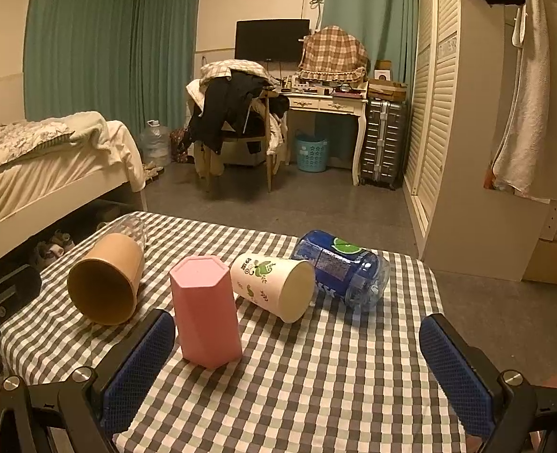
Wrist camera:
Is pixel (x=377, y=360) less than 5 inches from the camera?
no

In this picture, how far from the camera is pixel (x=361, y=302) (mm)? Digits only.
305

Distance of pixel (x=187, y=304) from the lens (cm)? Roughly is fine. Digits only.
23

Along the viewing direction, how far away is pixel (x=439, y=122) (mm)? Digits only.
1424

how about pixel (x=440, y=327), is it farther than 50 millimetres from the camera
yes

